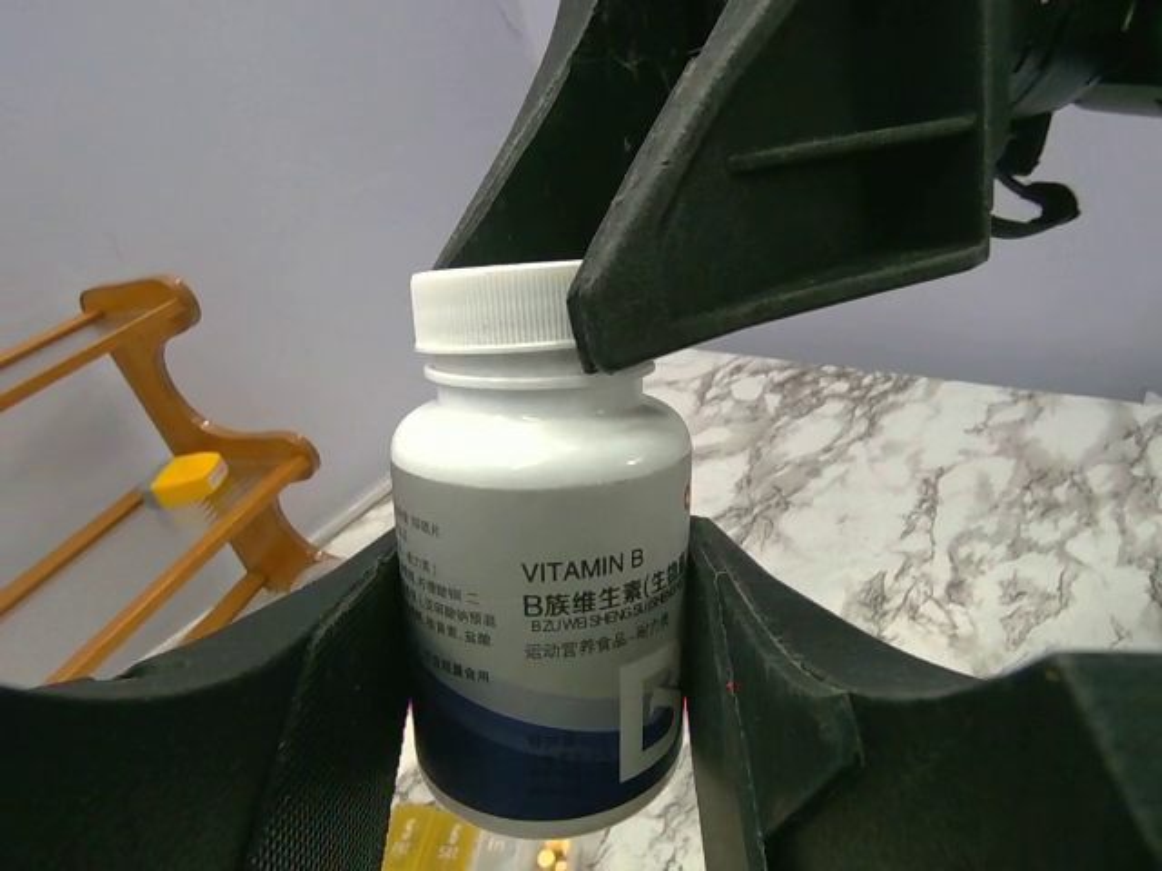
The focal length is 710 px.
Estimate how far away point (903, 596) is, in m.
0.510
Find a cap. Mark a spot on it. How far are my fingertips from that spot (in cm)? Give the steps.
Where the fingertips would meet: at (553, 533), depth: about 14.9 cm
Cap: at (494, 309), depth: about 9.9 cm
Ahead = object depth - fingertip depth = 9.9 - 14.9 = -5.0 cm
Right of the fingertips: about -0.6 cm
Down from the fingertips: about -3.7 cm
Straight-line distance = sqrt(ahead^2 + right^2 + down^2) = sqrt((-5.0)^2 + (-0.6)^2 + (-3.7)^2) = 6.2 cm
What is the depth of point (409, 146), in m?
0.756
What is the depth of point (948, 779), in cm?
4.7
